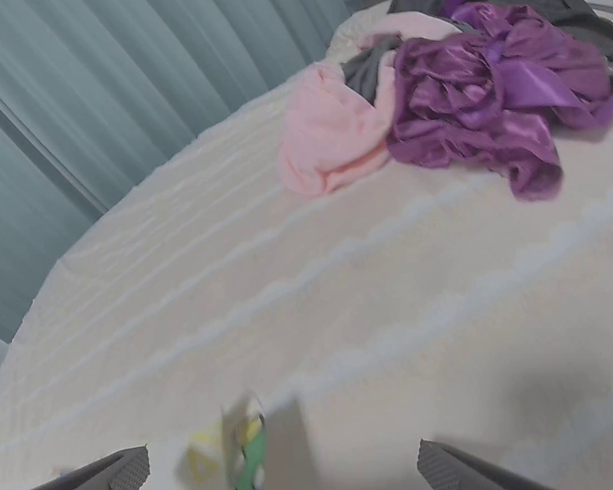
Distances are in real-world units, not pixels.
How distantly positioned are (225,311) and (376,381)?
0.128 m

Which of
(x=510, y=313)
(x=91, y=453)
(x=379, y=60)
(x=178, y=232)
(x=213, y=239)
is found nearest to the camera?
(x=510, y=313)

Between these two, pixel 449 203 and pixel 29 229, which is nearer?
pixel 449 203

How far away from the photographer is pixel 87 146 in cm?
114.3

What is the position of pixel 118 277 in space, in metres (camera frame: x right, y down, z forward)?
(-0.297, 0.042, 0.397)

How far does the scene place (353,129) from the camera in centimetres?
26.1

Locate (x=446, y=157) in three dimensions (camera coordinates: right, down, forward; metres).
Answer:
(0.106, -0.069, 0.212)

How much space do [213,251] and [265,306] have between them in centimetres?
12.2

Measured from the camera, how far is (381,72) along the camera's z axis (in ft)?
0.795

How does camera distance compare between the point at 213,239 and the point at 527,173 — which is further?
the point at 213,239

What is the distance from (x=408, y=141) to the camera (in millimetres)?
232

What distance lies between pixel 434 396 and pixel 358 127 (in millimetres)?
228

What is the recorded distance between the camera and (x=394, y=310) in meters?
0.146

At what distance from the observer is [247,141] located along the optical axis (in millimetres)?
553

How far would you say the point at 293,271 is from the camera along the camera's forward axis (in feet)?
0.677

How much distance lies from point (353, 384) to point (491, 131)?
195mm

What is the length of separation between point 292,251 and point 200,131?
129.2 centimetres

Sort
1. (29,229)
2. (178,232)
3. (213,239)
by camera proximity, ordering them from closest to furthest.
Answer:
(213,239), (178,232), (29,229)

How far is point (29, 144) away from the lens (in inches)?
40.24

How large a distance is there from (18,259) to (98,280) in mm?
1512

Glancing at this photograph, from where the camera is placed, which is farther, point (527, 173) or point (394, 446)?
point (527, 173)

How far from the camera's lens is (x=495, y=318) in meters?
0.119

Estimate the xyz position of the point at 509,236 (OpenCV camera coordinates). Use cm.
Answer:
(11.4, -0.9, 14.7)
